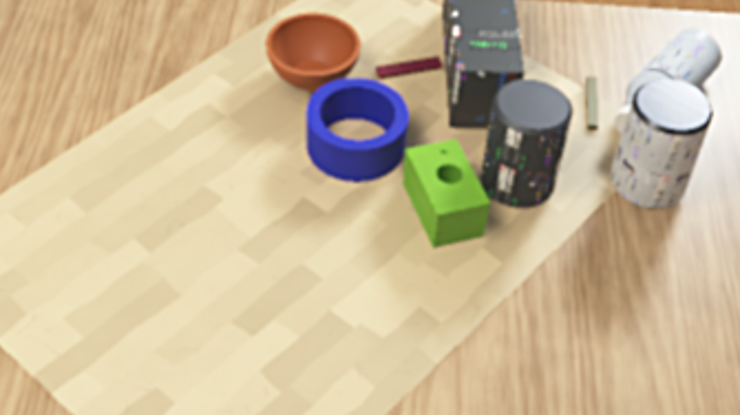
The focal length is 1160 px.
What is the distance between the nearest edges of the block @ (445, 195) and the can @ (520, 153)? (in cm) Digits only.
2.1
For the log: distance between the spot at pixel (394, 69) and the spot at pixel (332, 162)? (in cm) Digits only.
17.0
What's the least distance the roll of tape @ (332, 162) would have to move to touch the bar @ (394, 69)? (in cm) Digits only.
5.3
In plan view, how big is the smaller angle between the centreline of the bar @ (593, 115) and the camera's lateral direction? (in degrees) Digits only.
84
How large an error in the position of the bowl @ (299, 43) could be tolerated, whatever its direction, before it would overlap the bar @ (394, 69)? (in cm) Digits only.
3.2
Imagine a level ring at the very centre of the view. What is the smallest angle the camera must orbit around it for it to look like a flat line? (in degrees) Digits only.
49
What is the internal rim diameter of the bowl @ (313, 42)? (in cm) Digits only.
9.1
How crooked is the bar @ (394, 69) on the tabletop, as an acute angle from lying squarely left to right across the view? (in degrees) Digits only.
17
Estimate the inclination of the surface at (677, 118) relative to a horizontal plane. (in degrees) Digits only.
2
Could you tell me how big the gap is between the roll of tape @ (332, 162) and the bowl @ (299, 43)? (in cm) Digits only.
1.1
